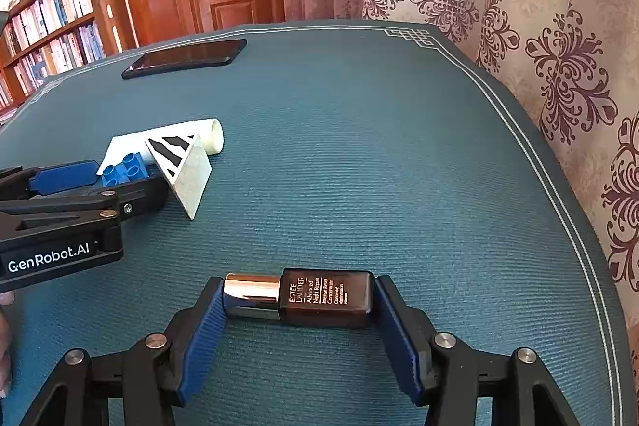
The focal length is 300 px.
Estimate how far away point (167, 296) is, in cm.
12.8
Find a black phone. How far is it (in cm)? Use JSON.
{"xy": [212, 52], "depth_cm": 31.9}
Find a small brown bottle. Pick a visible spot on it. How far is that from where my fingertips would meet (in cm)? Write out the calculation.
Where the fingertips would meet: at (299, 287), depth: about 12.9 cm
Small brown bottle: at (325, 298), depth: about 10.7 cm
Ahead = object depth - fingertip depth = 10.7 - 12.9 = -2.2 cm
Right of the fingertips: about 0.9 cm
Down from the fingertips: about -0.2 cm
Straight-line distance = sqrt(ahead^2 + right^2 + down^2) = sqrt((-2.2)^2 + 0.9^2 + (-0.2)^2) = 2.4 cm
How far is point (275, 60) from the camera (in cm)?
29.8
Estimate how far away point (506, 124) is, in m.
0.203
